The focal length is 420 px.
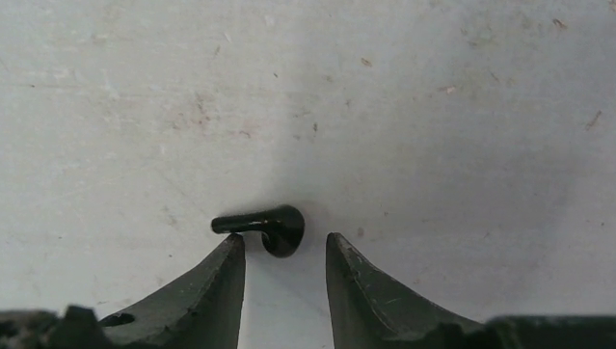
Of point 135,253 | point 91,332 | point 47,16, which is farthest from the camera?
point 135,253

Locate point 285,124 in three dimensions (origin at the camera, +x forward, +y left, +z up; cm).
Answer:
(13.7, 0.7, 1.6)

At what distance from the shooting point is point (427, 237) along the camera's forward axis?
15.9 cm

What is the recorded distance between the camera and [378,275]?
0.10 m

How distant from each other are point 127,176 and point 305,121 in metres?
0.06

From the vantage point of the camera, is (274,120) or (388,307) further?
(274,120)

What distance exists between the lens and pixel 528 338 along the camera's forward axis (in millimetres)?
34

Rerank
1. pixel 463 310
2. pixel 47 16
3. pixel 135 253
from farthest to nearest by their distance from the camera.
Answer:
1. pixel 463 310
2. pixel 135 253
3. pixel 47 16

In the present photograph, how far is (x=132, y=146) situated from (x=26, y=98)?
34 millimetres

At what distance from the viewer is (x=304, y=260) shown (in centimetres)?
15.6

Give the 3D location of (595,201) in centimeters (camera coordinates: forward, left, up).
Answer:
(16.2, -10.9, -1.0)

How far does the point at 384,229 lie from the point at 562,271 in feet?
0.26

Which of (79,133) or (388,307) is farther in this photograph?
(79,133)

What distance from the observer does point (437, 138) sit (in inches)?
5.73

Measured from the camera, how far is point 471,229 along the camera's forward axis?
16.0cm

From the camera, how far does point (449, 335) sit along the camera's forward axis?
4.1cm

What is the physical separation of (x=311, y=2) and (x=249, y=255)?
88 mm

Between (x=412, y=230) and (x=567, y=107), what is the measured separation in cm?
6.7

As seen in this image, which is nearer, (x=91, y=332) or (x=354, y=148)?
(x=91, y=332)

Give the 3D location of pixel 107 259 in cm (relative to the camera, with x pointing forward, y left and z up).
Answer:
(14.6, 7.3, -3.1)

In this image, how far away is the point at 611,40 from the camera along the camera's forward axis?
0.14 meters

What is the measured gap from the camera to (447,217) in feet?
0.51

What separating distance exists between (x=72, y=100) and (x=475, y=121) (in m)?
0.13
